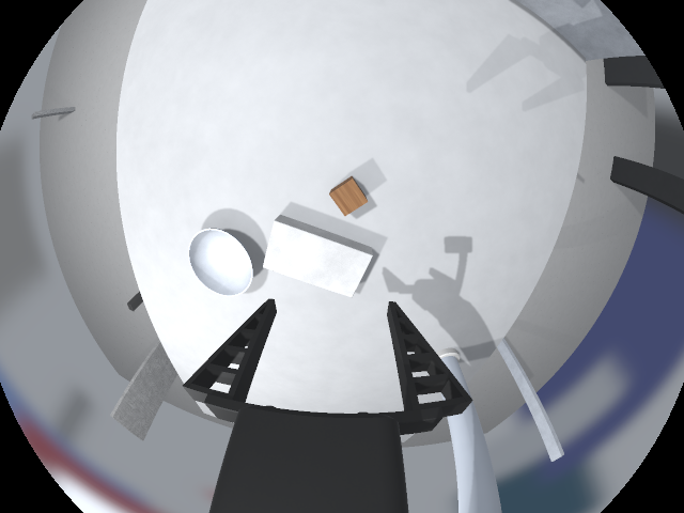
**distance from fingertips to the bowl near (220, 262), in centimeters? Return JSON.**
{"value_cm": 36.4}

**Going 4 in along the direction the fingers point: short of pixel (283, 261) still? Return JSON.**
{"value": true}

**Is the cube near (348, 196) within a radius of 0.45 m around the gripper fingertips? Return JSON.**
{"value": true}

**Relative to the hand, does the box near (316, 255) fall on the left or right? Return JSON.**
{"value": "left"}

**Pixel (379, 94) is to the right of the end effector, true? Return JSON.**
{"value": true}

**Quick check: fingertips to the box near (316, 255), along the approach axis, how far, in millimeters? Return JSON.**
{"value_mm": 215}

